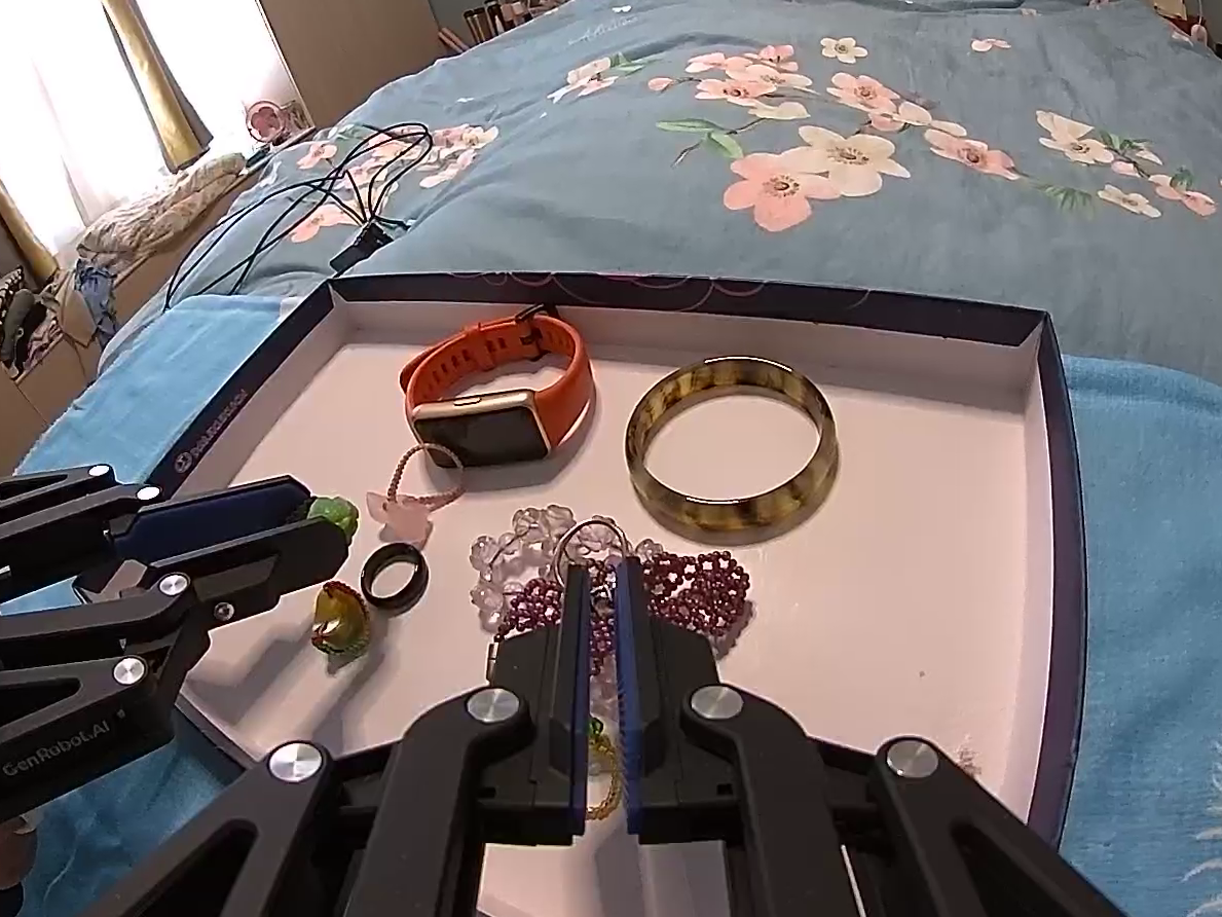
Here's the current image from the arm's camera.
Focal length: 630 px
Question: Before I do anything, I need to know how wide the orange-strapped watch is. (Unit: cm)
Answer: 6.1

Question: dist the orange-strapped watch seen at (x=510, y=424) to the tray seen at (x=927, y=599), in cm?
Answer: 12.9

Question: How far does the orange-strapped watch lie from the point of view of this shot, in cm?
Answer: 19.3

